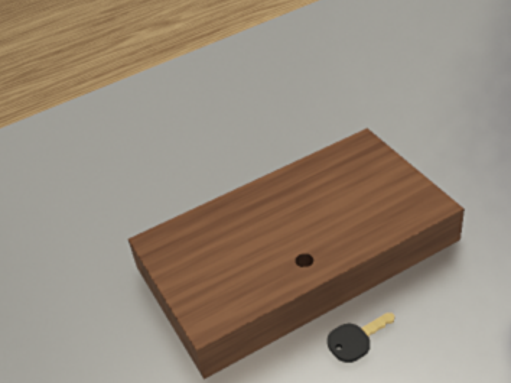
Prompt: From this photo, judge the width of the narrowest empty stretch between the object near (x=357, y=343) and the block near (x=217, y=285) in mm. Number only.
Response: 15

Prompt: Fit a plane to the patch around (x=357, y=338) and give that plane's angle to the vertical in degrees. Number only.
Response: 90

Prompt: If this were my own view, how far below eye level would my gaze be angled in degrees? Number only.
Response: 43

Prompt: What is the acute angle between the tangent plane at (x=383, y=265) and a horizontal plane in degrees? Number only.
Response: 90

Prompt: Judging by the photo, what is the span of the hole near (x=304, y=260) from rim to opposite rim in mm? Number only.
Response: 12

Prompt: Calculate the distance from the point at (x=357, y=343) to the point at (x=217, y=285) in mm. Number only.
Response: 92

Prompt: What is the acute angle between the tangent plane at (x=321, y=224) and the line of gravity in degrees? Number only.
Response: 90

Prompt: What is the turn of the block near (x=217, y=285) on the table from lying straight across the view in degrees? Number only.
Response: 30

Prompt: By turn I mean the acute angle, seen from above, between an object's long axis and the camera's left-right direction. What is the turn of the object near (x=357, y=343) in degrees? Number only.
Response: 31

